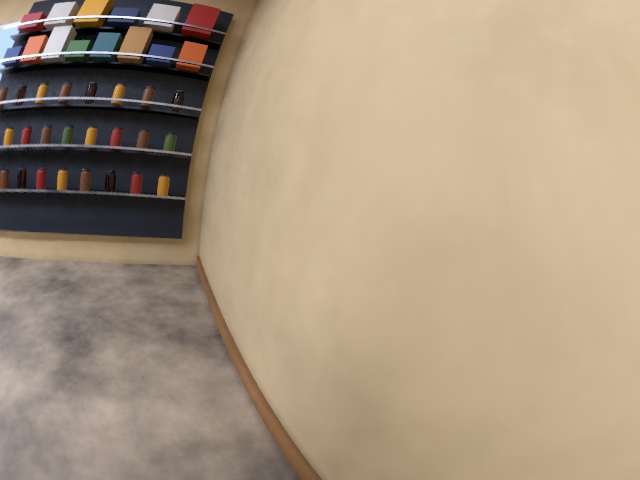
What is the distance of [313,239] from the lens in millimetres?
616

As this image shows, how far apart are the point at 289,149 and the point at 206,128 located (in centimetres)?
178.8

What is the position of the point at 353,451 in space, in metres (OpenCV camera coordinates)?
(0.083, 0.527, 0.443)

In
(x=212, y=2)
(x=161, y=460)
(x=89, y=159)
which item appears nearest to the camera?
(x=161, y=460)

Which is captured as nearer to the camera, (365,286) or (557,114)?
(557,114)

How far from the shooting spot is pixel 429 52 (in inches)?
13.00

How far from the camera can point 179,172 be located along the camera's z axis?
1.93 m

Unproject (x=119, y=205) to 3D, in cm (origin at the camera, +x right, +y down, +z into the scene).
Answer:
(-181.4, -31.2, 166.9)

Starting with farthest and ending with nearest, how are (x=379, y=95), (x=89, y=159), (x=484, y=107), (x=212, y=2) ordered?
(x=212, y=2) → (x=89, y=159) → (x=379, y=95) → (x=484, y=107)

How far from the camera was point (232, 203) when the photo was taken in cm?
127.5

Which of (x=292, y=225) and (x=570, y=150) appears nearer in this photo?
(x=570, y=150)

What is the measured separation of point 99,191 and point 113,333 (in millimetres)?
1232

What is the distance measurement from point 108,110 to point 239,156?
1577 mm

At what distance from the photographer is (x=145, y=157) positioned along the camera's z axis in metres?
1.70

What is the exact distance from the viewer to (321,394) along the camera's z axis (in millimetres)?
561

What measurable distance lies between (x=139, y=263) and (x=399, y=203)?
8.238ft

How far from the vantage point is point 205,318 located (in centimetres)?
149.2

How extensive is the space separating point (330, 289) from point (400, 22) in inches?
25.55

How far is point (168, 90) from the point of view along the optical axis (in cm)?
161.7

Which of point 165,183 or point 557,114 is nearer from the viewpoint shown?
point 557,114

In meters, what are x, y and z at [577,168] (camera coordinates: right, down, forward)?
(0.311, -0.086, 0.166)

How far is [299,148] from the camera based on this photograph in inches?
27.40

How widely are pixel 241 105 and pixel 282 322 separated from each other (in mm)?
1339
